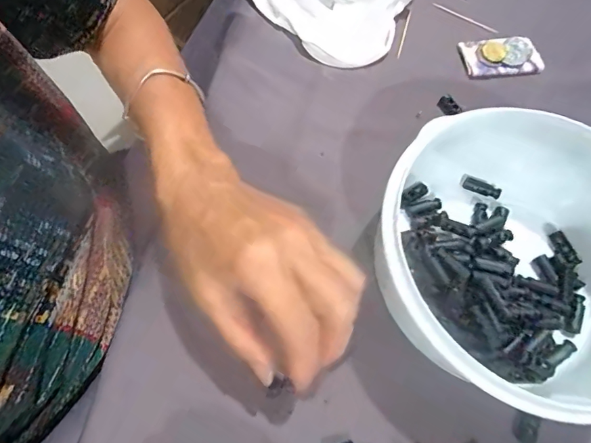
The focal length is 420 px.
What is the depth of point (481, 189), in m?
0.30
